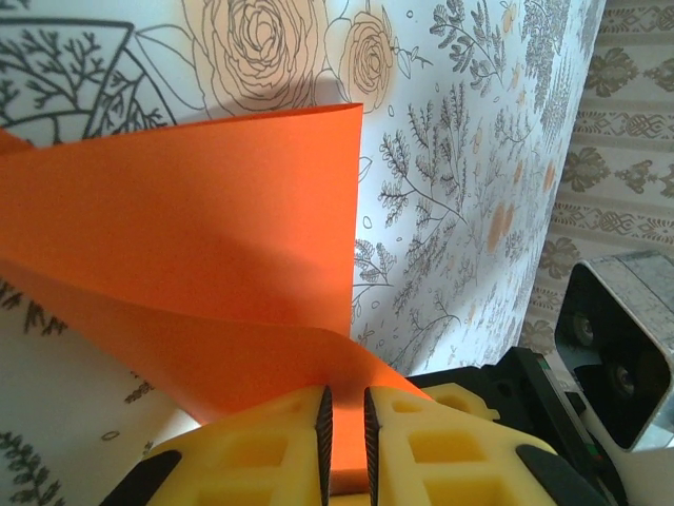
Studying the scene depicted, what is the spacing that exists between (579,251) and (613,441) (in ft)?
1.875

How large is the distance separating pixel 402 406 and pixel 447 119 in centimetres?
13.3

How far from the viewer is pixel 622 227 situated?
0.597 m

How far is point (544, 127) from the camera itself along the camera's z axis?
1.240ft

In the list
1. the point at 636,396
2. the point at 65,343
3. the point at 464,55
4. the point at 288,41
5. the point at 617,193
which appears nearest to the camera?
the point at 65,343

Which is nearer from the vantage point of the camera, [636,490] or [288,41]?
[288,41]

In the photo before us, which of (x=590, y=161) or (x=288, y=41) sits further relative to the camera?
(x=590, y=161)

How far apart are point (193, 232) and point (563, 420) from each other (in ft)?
0.454

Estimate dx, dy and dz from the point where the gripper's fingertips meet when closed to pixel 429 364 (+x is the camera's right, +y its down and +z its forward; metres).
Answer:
(0.051, 0.032, 0.152)

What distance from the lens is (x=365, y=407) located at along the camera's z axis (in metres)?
0.085

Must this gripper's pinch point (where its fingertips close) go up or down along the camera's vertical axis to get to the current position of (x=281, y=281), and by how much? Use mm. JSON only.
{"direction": "up", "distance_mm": 28}

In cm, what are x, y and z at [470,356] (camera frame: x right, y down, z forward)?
(10.9, 8.7, 34.4)

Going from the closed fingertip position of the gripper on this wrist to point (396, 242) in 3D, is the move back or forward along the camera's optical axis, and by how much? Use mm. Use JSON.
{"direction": "forward", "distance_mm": 69}

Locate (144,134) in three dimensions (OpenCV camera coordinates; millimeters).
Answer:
(-31, -19, 64)

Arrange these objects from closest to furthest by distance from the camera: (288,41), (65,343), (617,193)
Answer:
(65,343)
(288,41)
(617,193)

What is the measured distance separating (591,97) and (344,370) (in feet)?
2.243

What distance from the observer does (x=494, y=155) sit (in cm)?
25.3

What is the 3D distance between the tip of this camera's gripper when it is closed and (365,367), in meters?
0.009

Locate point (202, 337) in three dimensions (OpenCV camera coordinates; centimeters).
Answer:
(-2.5, 1.5, 7.5)

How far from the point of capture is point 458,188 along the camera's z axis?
21.1cm

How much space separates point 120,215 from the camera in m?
0.064

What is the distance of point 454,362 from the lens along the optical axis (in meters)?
0.299

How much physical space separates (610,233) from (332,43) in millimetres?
648

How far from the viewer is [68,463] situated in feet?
0.230

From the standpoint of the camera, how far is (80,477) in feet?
0.238
